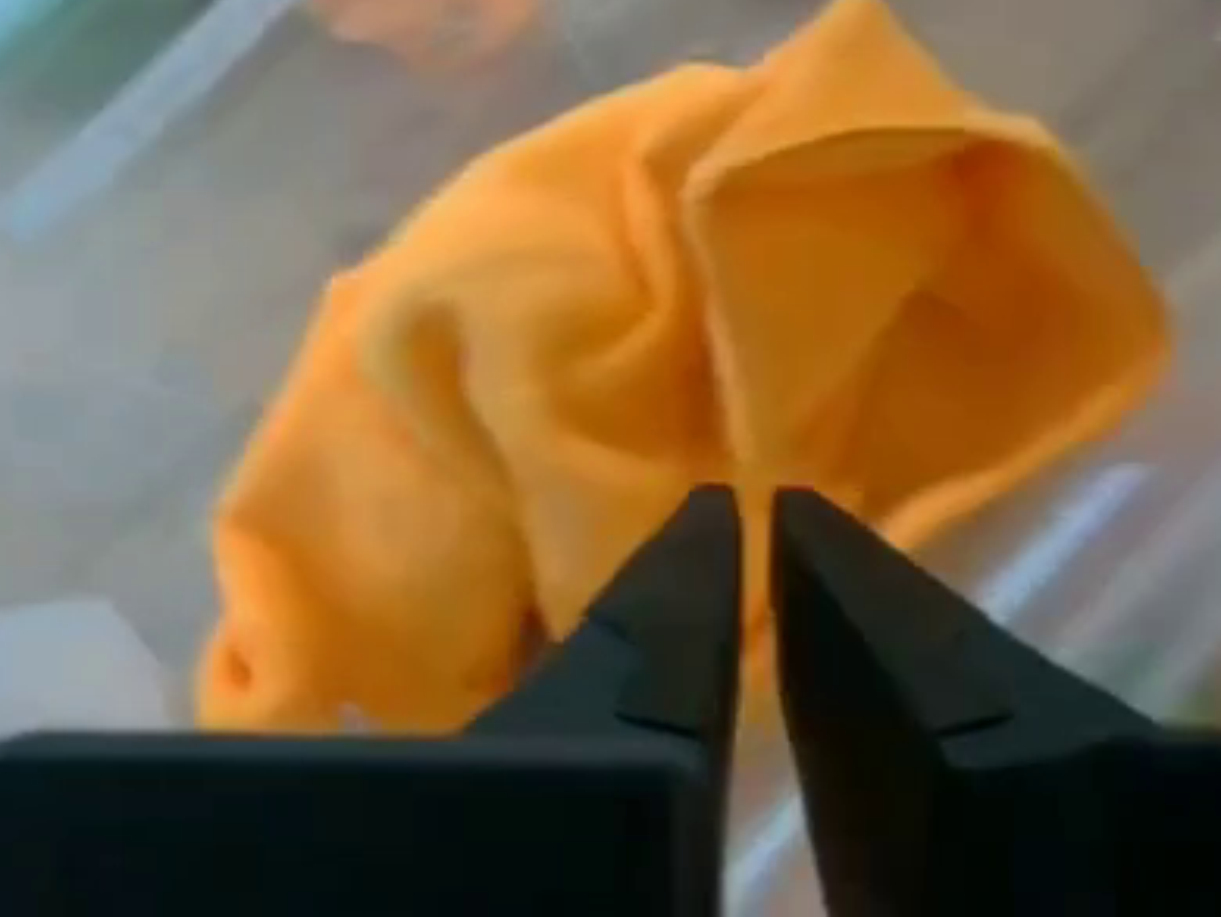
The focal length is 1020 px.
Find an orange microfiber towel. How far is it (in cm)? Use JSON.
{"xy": [777, 276], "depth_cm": 17.9}
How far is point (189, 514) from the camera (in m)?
0.287
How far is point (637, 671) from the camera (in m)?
0.065
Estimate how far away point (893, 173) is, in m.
0.183
